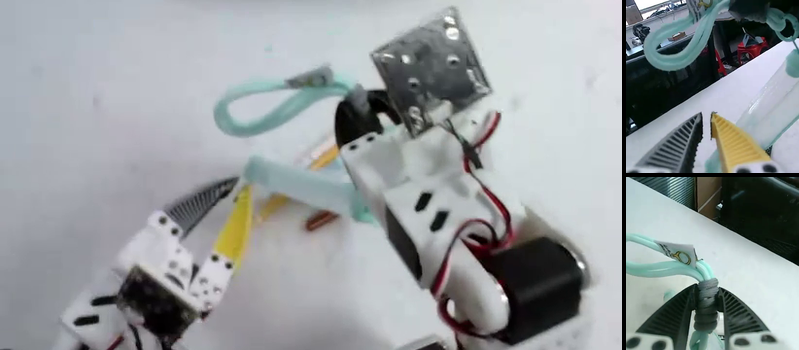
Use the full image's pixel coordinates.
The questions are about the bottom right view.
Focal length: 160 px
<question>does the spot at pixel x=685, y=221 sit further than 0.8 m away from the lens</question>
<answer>No</answer>
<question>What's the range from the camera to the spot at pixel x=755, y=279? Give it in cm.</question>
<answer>47.4 cm</answer>
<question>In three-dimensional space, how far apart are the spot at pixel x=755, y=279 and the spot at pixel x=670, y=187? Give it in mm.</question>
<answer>935 mm</answer>
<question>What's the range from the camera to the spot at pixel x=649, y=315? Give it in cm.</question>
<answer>35.8 cm</answer>
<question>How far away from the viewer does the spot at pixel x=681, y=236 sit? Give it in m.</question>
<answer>0.512 m</answer>
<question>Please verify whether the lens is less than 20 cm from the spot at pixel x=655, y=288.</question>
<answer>No</answer>
